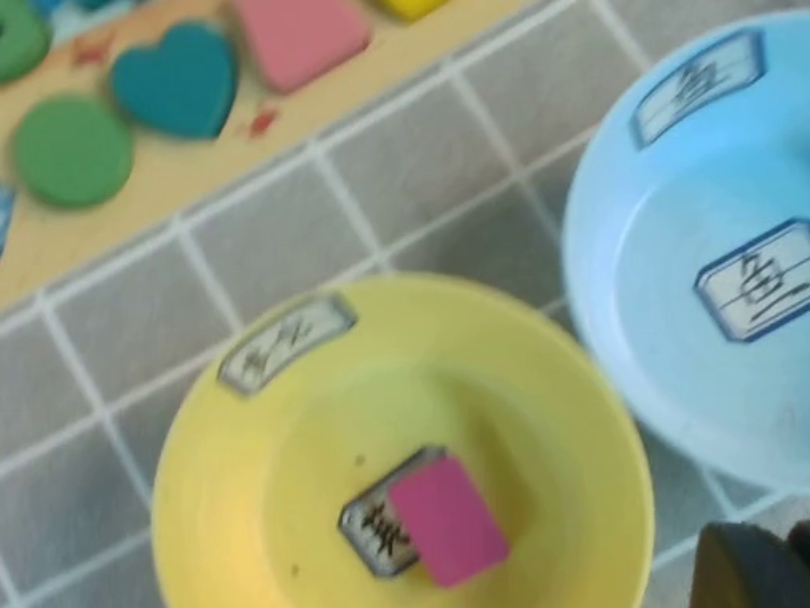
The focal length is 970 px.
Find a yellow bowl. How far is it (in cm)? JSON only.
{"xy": [219, 591], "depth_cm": 25.3}
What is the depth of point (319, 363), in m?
0.271
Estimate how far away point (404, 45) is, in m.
0.300
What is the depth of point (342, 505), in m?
0.278
